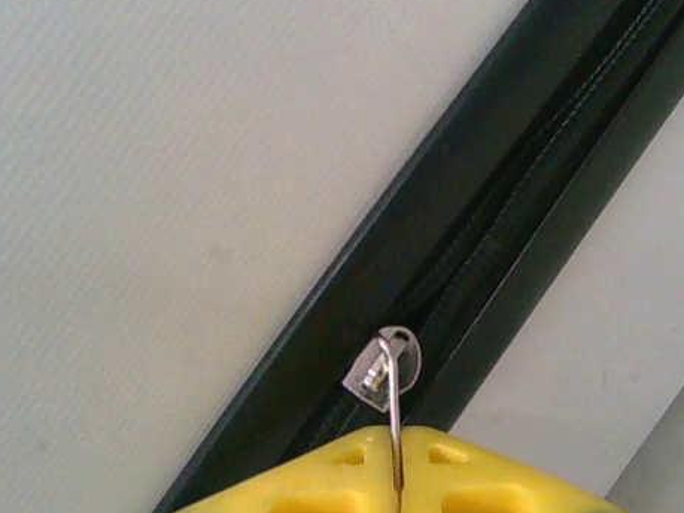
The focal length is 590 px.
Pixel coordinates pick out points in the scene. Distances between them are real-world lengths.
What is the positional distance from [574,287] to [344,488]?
0.220ft

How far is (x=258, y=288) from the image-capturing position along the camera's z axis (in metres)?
0.092

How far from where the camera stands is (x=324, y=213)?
0.091m

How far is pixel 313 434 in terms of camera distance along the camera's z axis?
0.100 metres

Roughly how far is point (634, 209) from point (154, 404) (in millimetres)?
97

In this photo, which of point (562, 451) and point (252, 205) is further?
point (562, 451)

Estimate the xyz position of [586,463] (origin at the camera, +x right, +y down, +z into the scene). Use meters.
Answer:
(0.057, 0.049, 0.135)

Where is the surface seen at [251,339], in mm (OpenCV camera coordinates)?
(-14, 13, 94)

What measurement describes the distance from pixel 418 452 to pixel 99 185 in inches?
2.18

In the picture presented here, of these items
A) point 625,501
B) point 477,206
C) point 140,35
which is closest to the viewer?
point 140,35

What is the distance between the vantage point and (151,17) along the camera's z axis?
7.4 centimetres

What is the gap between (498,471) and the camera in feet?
0.240

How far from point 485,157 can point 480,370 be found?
38mm

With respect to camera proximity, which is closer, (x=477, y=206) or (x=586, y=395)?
(x=477, y=206)

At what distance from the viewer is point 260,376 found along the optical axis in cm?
9.5

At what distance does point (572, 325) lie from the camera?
4.67 inches

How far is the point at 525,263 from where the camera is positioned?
0.103 metres

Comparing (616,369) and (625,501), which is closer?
(616,369)

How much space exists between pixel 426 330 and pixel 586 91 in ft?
0.161

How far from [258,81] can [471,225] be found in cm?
4.2

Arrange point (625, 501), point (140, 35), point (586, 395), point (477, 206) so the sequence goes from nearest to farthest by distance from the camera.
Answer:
point (140, 35) < point (477, 206) < point (586, 395) < point (625, 501)

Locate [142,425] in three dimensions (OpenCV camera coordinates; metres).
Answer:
(-0.030, 0.026, 0.093)

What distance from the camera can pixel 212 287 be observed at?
0.089 metres
